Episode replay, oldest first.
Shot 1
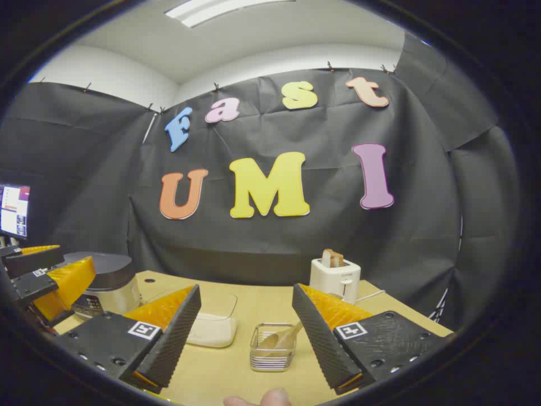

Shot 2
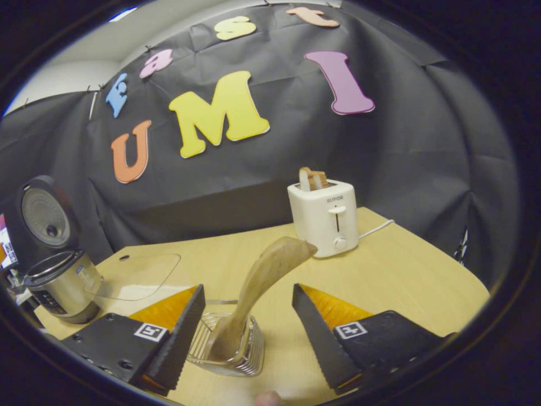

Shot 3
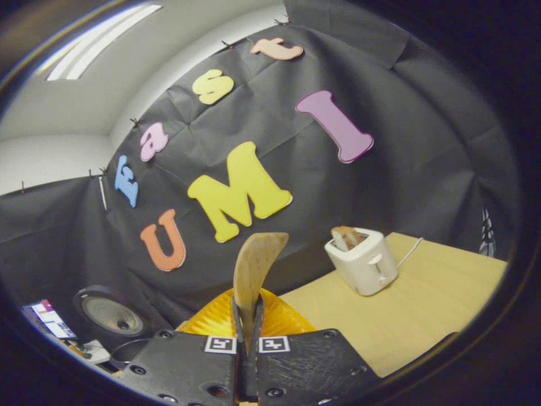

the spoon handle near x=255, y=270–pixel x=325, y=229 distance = 54 centimeters
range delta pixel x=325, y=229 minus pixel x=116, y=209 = -32 centimeters
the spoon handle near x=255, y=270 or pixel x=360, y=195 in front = the spoon handle near x=255, y=270
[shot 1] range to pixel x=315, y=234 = 71 centimeters
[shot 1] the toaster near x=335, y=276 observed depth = 47 centimeters
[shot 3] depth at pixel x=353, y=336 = 29 centimeters
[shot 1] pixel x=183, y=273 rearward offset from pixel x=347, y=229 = 14 centimeters
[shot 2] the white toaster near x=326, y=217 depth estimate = 38 centimeters
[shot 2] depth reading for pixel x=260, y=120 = 54 centimeters
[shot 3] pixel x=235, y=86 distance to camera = 68 centimeters
